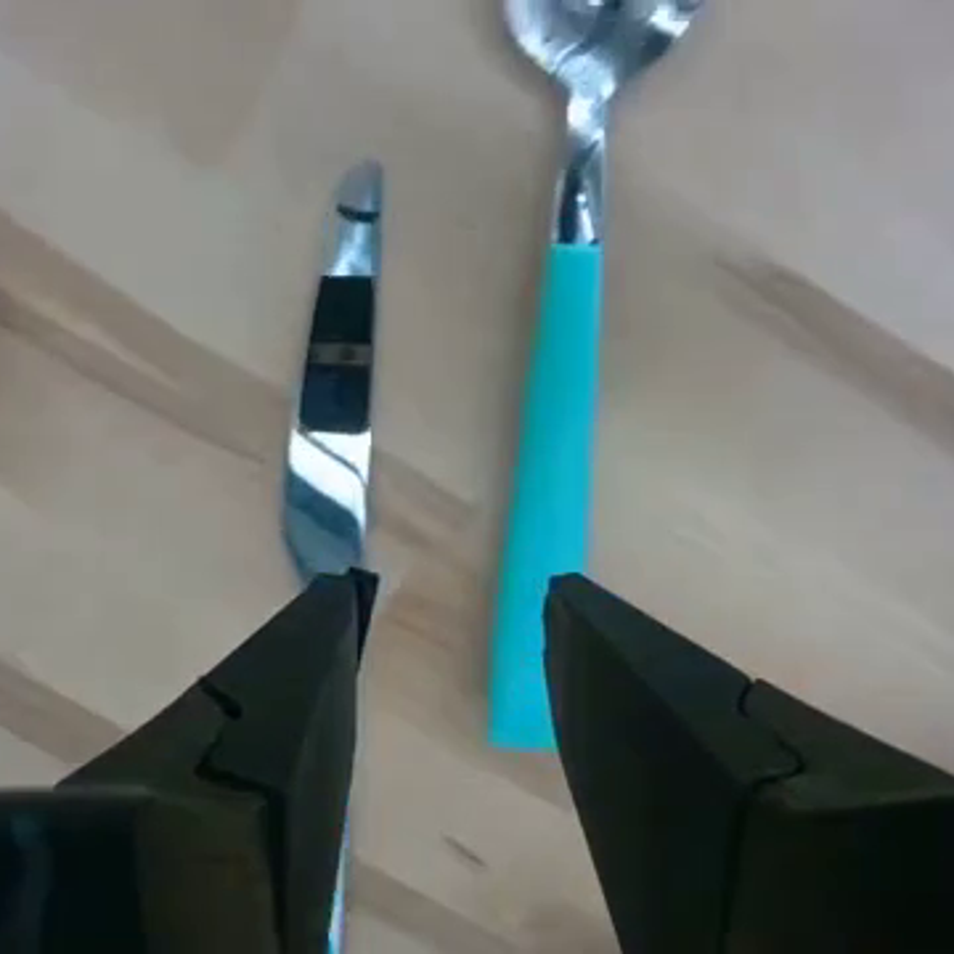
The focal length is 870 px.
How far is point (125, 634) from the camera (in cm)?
21.7
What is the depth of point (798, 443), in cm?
18.2
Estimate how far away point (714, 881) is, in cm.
6.4
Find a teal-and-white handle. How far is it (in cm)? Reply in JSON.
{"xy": [560, 412], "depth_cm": 17.5}
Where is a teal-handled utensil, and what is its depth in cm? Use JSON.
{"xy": [589, 41], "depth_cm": 16.0}
